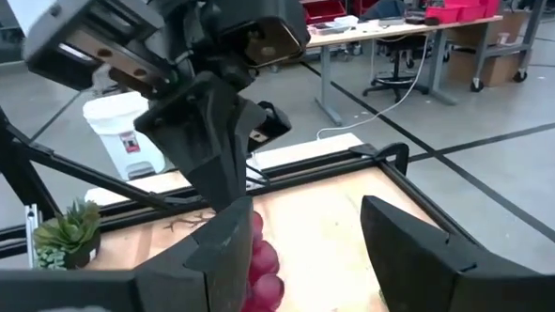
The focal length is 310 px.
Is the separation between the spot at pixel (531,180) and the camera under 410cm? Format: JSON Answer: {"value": true}
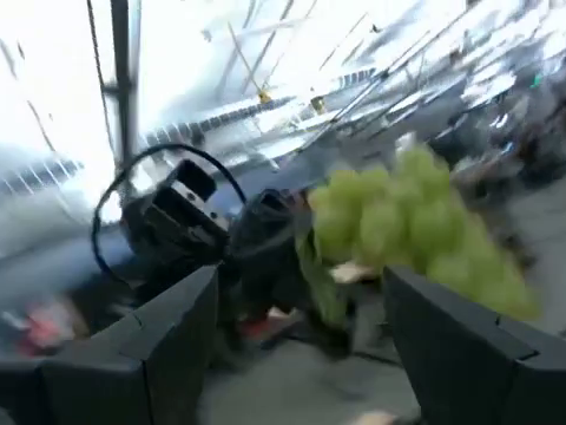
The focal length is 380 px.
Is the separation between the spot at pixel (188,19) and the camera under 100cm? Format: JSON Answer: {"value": false}
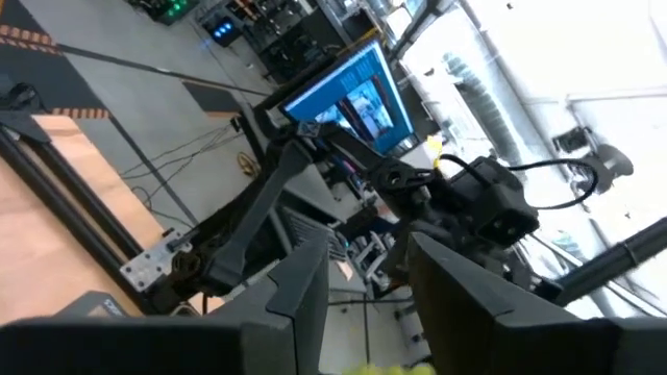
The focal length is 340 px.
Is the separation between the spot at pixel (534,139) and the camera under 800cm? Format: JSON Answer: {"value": true}
